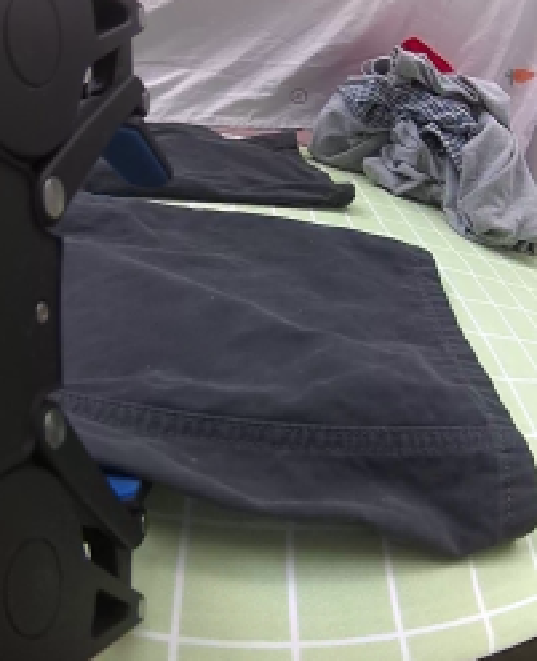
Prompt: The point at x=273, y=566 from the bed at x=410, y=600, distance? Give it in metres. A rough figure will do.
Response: That's roughly 0.06 meters.

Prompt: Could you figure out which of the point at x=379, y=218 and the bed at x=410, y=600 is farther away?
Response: My answer is the point at x=379, y=218.

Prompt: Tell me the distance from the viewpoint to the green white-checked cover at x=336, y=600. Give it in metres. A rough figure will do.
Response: Around 0.12 meters.

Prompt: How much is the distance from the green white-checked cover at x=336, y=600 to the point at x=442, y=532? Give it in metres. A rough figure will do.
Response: I get 0.05 meters.

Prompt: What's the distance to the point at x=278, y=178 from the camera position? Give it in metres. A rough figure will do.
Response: Approximately 0.43 meters.

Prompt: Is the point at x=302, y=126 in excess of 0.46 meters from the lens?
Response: Yes

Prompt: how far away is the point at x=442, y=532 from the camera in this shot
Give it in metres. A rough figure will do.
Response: That's 0.13 meters.

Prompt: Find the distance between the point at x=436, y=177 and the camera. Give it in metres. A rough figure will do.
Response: Approximately 0.45 meters.

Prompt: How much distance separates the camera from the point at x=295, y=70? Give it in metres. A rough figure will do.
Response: Depth: 0.57 meters.

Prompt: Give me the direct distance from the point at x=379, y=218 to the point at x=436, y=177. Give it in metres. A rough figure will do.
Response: About 0.13 meters, straight-line.

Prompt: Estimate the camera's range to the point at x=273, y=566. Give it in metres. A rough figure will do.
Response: 0.13 meters from the camera.

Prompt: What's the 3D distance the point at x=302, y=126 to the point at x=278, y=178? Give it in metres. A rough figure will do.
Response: That's roughly 0.28 meters.

